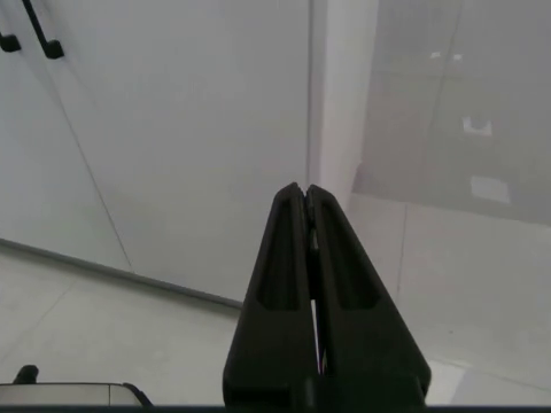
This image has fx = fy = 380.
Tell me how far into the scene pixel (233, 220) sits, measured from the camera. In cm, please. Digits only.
60.3
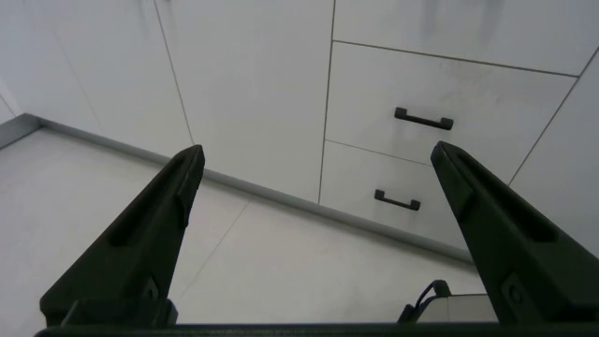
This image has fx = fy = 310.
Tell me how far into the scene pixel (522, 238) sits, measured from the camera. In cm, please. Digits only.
8.2
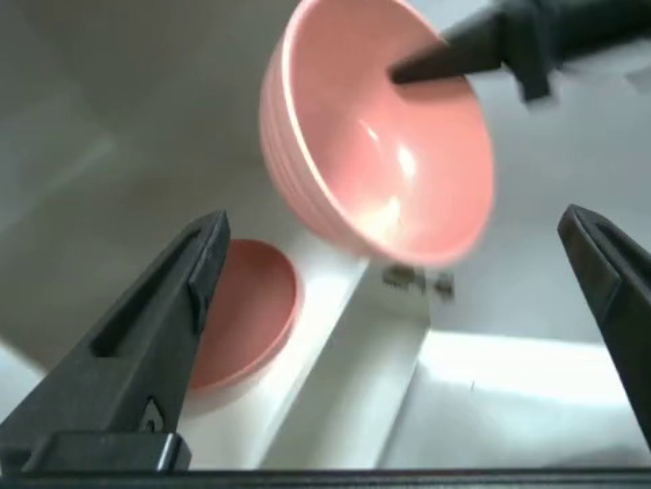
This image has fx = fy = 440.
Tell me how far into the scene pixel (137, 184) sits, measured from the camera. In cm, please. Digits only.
65.9
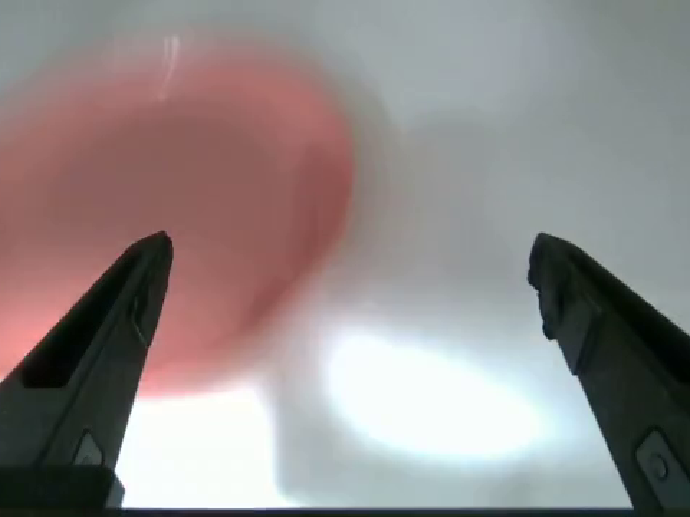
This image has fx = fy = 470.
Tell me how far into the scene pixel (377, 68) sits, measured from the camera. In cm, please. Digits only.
18.7
